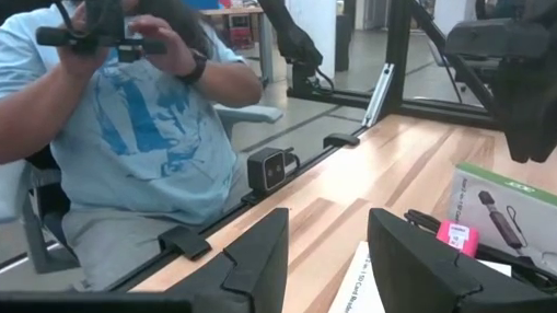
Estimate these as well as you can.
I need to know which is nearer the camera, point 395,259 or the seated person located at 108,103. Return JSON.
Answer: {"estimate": "point 395,259"}
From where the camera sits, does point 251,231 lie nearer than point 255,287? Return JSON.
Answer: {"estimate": false}
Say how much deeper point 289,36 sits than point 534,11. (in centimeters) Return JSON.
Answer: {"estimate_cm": 56.0}
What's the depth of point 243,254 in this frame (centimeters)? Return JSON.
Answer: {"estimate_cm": 7.3}
